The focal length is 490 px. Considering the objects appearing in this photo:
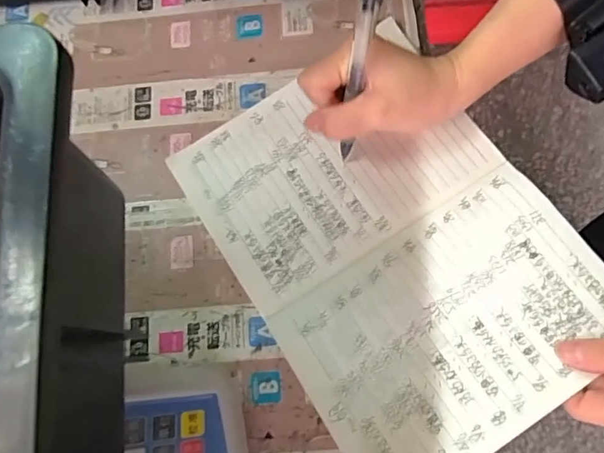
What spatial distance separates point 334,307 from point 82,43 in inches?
11.46

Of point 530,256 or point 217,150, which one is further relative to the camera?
point 217,150

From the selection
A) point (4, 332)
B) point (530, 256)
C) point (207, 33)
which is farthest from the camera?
point (207, 33)

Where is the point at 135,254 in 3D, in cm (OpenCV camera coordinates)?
(-11.6, 2.0, 34.9)

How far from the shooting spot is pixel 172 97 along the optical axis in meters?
0.382

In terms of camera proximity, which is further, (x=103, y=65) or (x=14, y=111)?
(x=103, y=65)

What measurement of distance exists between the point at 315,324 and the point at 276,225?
73 millimetres

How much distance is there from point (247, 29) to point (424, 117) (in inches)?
6.79

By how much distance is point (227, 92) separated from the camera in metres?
0.378

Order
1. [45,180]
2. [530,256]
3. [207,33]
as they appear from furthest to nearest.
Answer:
[207,33], [530,256], [45,180]

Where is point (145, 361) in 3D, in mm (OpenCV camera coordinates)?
(-104, 90, 328)

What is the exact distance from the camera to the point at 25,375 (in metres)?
0.126

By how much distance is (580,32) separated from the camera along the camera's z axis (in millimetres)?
293

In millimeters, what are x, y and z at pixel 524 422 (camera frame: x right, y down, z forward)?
(126, 111, 269)

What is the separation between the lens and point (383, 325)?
30.4cm

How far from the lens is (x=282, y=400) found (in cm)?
31.3

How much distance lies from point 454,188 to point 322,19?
0.562 feet

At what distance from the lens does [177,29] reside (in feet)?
1.308

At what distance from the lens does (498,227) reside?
1.028 ft

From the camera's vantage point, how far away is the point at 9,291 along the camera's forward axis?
5.19 inches

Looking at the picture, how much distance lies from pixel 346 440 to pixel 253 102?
0.801ft

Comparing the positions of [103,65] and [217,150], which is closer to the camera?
[217,150]

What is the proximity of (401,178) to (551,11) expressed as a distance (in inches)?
5.18
